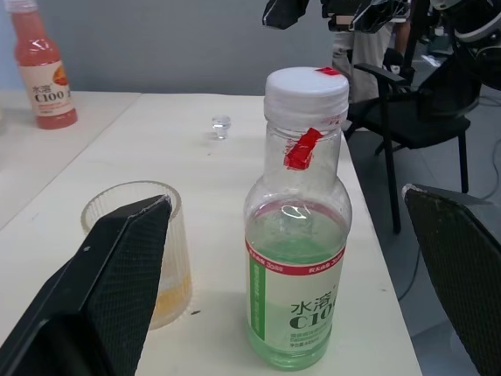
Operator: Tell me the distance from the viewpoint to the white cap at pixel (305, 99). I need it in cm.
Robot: I'd say 14.9 cm.
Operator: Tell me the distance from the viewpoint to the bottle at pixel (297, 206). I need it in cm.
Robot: I'd say 18.2 cm.
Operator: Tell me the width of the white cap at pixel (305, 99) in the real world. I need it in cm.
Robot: I'd estimate 3.7 cm.
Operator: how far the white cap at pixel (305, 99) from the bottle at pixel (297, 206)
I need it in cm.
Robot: They're about 6.0 cm apart.
